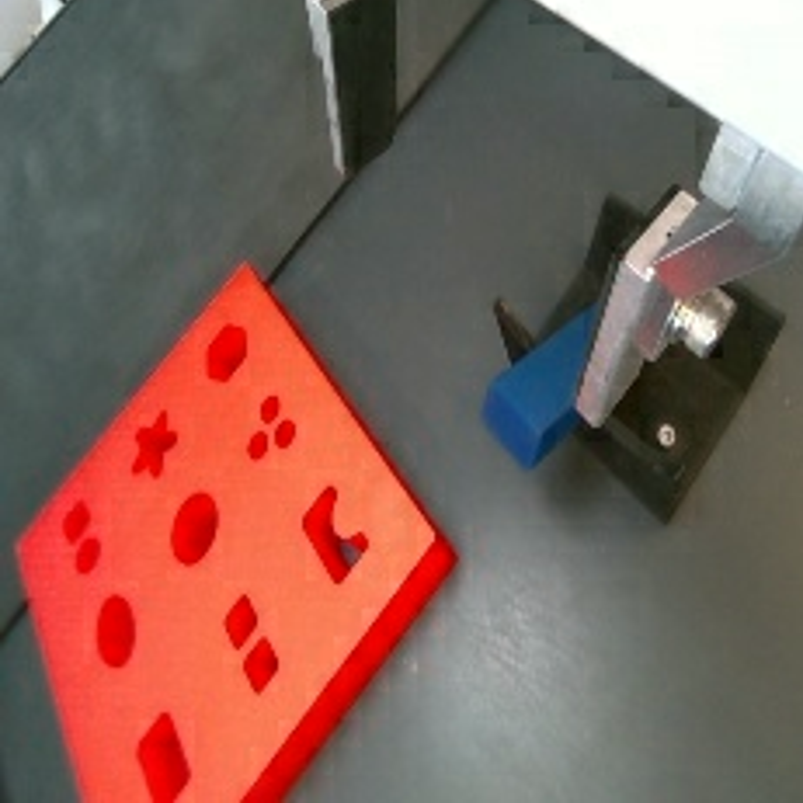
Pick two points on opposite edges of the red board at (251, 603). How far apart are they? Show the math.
True span ≈ 24.7 cm
Endpoints: (80, 463), (357, 689)
Span in pixels = √((357 − 80)² + (689 − 463)²) = 357 px
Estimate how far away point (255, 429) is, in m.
0.365
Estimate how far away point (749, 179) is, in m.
0.089
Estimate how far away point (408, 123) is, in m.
0.484
